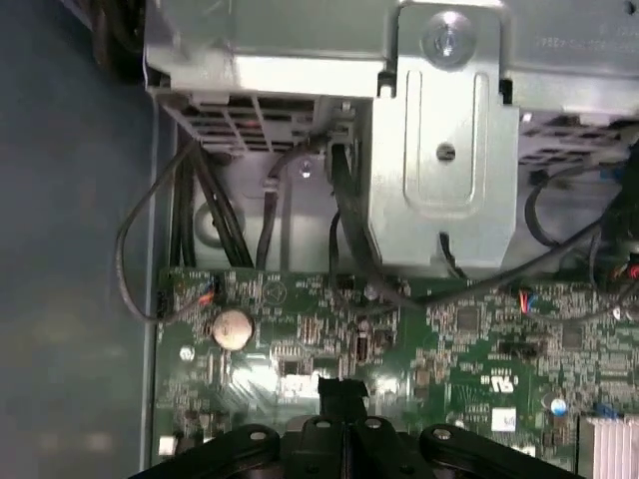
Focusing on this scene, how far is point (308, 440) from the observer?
0.101 m

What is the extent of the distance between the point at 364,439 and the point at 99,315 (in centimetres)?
11.2

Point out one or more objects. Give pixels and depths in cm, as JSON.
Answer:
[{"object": "metal drive cage", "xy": [438, 149], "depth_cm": 12.8}]

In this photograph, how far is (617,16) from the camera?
0.431 ft

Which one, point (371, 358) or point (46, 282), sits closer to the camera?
point (46, 282)

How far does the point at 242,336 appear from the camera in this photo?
0.202 m

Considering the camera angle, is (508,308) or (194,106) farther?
(508,308)

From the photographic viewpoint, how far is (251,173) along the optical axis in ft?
0.739

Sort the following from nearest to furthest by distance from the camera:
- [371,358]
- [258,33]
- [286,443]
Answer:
[286,443] < [258,33] < [371,358]

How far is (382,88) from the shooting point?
5.11 inches

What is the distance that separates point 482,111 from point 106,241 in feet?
0.483

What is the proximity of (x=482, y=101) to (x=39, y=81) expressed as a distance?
5.35 inches

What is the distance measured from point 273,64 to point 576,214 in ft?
0.653

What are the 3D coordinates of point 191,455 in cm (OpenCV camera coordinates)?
(-3.1, 5.1, 9.5)

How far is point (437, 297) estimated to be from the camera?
0.211 m

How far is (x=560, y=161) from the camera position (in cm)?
20.3

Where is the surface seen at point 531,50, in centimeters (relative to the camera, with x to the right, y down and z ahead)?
(7.1, -6.5, 13.0)

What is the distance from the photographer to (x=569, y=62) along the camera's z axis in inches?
5.16
